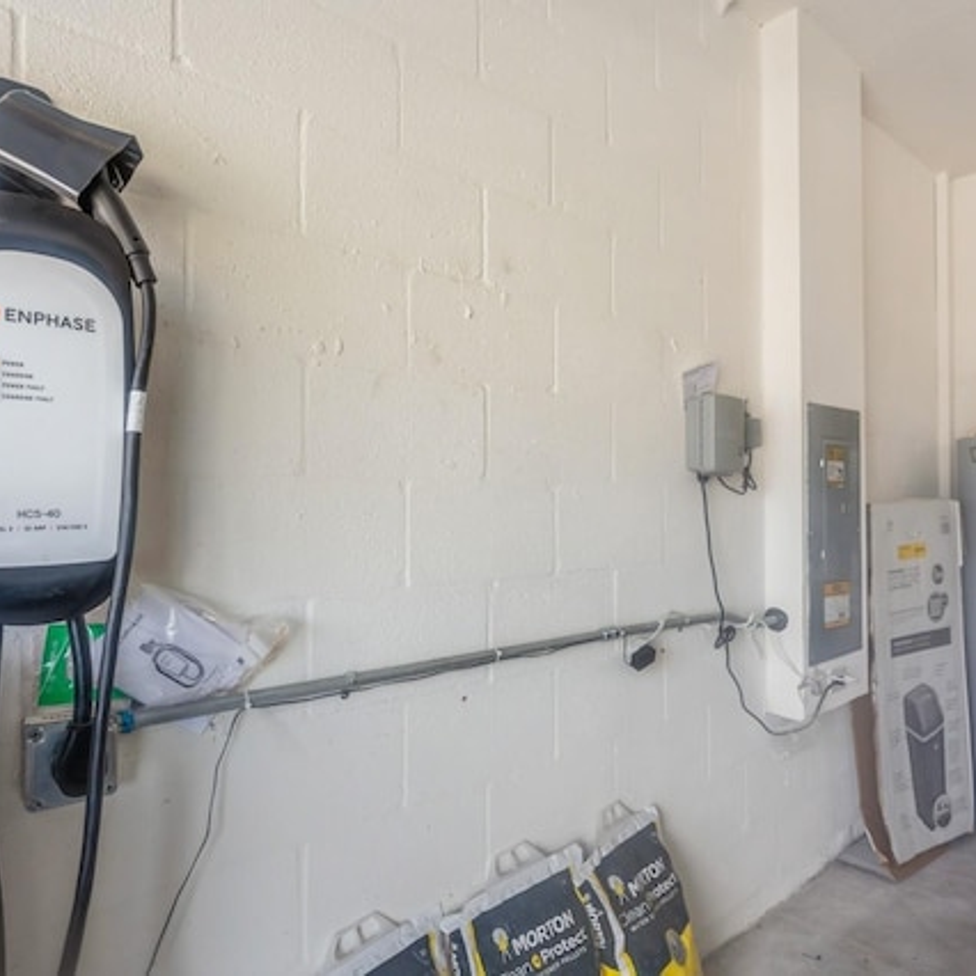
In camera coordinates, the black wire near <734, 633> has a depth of 209 centimetres.
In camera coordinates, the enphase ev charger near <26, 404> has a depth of 95 centimetres.
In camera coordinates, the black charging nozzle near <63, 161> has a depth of 95 centimetres.
